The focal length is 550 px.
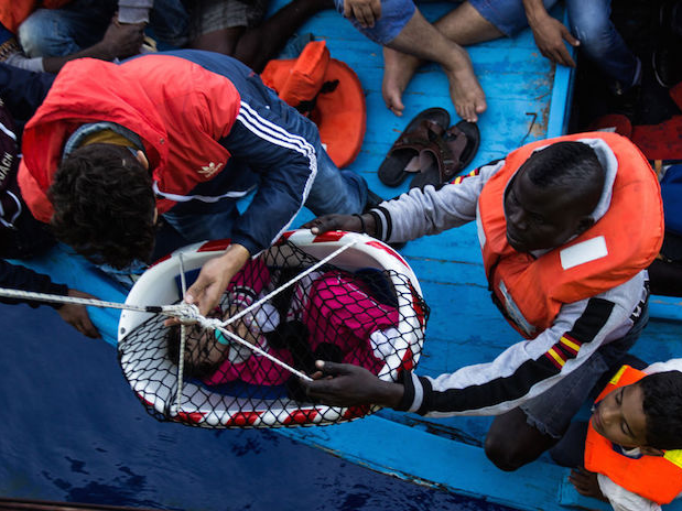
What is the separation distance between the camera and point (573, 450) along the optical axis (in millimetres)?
1636

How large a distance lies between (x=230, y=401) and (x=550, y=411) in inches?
35.5

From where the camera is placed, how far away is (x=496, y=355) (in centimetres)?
189

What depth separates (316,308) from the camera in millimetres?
1553

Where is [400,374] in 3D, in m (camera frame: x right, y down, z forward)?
(0.13, 0.27, 1.25)

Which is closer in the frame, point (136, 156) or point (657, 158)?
point (136, 156)

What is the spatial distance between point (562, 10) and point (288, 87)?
1144mm

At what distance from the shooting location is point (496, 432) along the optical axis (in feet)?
5.31

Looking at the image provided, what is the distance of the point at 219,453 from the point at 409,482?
606 millimetres

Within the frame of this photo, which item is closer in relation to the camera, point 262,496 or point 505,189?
point 505,189

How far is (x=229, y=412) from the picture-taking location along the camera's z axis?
1257mm

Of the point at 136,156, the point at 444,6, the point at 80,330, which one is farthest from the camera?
the point at 444,6

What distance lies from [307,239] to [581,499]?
42.0 inches

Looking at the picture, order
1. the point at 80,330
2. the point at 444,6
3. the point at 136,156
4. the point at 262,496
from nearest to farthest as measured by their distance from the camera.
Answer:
1. the point at 136,156
2. the point at 262,496
3. the point at 80,330
4. the point at 444,6

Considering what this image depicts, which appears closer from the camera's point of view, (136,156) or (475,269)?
(136,156)

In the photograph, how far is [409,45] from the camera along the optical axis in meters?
2.19

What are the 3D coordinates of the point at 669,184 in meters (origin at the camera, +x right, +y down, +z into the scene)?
(1.12, -0.24, 1.89)

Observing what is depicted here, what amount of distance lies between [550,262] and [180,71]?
0.96 meters

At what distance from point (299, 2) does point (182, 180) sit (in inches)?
60.0

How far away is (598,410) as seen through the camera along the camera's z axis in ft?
4.78

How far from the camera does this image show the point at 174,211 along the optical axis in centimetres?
166

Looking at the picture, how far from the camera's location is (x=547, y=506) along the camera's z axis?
1.61 meters

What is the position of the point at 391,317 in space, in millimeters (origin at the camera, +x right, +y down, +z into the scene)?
(131, 161, 1428)
